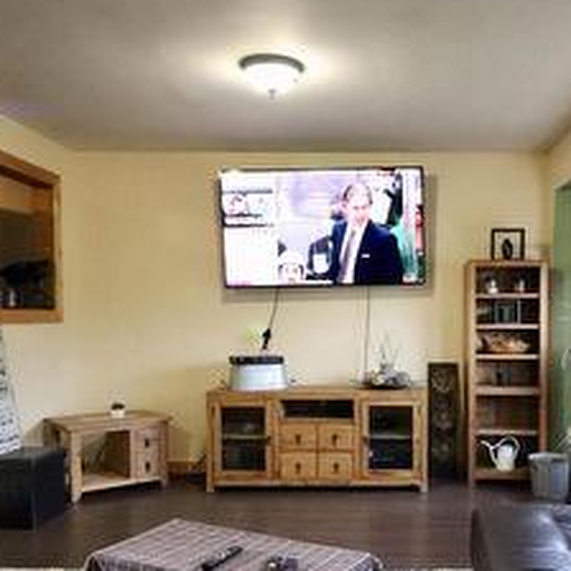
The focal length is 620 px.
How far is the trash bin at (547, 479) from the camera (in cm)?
409.4
